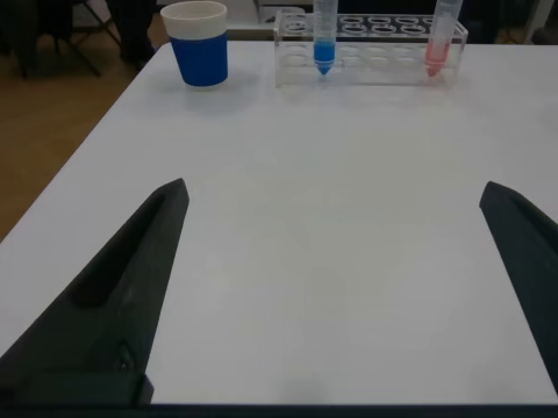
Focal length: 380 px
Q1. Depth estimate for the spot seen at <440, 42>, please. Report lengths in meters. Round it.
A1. 0.45 m

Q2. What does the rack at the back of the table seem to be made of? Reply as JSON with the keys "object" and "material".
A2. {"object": "rack", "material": "clear plastic"}

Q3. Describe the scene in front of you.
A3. You are looking across a white table that is mostly bare, with your two dark gripper fingers at the left and right edges of the view. Near the far edge stand a cup and a clear rack holding a tube with blue contents and a tube with pinkish-red contents. A brown floor shows beyond the table on the left.

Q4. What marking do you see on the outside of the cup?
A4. The cup has a wide blue band around its lower part, below a plain white top.

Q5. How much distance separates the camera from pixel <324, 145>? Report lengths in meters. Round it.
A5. 0.40 m

